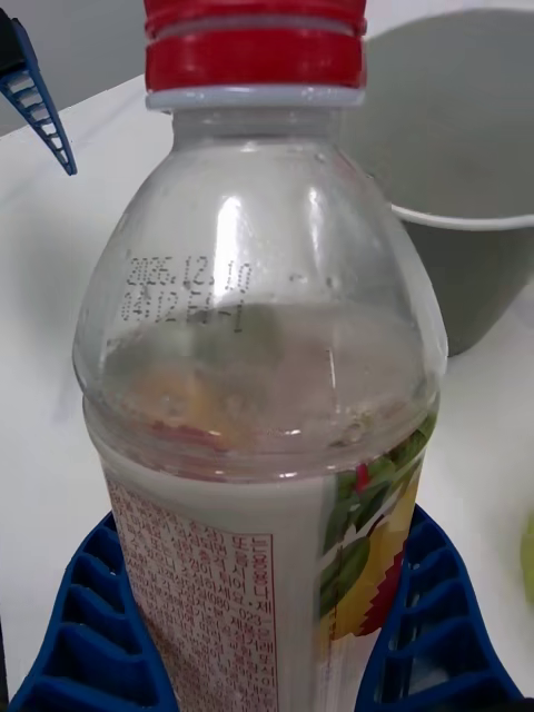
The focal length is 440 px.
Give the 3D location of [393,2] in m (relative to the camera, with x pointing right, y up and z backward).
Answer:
(0.214, 0.585, -0.708)

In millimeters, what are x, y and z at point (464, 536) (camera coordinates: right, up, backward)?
(173, -152, -370)

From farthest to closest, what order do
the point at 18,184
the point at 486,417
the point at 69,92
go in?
the point at 69,92 → the point at 18,184 → the point at 486,417

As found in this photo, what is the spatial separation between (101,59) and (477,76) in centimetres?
65.9

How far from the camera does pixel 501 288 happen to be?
0.30 metres

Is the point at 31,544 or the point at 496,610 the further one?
the point at 31,544

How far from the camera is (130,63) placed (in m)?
0.76

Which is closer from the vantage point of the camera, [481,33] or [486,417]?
[481,33]

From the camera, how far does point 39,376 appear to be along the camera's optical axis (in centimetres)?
50.2

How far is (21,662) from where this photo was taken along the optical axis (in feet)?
1.22

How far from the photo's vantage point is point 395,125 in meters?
0.37

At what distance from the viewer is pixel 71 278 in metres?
0.56

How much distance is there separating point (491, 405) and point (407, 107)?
0.28 meters

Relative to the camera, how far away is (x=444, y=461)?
0.40 m

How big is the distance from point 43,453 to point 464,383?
43.7 cm

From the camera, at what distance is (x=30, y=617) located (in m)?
0.39

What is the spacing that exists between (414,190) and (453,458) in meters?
0.26

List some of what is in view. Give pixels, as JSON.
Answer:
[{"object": "bottle", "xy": [261, 378]}, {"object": "gray bin", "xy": [468, 213]}]
